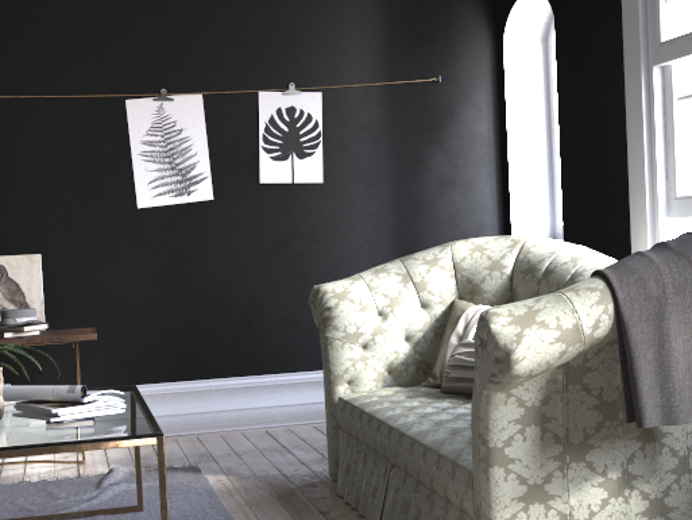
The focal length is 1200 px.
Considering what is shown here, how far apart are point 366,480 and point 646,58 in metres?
2.42

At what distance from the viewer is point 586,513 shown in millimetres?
3602

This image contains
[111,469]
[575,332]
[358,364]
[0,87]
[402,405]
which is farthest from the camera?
[0,87]

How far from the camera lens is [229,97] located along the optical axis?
7465mm

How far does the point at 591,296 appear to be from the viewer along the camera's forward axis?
340cm

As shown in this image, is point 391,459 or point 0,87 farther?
point 0,87

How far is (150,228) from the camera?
24.1 ft

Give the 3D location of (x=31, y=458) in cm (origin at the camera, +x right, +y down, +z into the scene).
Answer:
(-179, 113, 684)

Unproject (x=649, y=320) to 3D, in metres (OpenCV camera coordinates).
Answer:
(0.87, 0.17, 3.39)

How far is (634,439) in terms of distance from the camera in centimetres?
364

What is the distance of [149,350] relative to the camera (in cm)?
736

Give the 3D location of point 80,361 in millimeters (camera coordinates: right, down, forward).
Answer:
(-1602, 612, 7265)

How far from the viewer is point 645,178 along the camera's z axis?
5692 millimetres

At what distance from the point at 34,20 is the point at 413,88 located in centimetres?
237

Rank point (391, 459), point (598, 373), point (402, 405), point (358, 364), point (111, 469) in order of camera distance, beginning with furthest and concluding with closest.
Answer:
point (111, 469), point (358, 364), point (402, 405), point (391, 459), point (598, 373)

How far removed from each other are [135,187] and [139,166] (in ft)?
0.41

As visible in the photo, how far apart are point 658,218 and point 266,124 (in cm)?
279

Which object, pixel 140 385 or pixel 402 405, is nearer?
pixel 402 405

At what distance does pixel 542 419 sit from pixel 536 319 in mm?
368

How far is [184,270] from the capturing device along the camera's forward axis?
292 inches

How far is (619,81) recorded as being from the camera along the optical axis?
620 cm

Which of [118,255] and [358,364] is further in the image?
[118,255]
